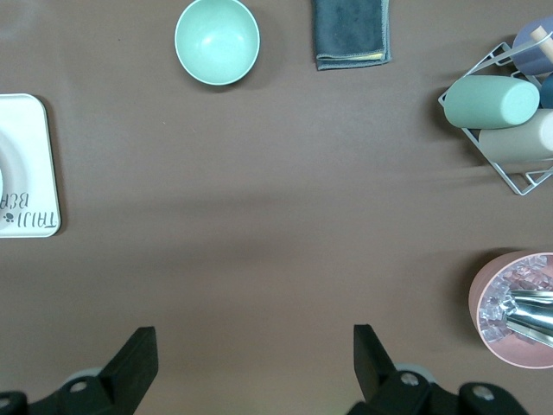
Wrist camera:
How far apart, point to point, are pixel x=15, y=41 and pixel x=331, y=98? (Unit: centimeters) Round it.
approx. 57 cm
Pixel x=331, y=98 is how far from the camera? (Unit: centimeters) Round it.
approx. 58 cm
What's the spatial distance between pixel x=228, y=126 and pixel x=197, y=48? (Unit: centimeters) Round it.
approx. 14 cm
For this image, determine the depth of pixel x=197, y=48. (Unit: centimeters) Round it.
approx. 56 cm
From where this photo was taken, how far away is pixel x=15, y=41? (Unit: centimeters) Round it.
approx. 59 cm
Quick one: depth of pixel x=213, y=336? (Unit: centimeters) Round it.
approx. 67 cm
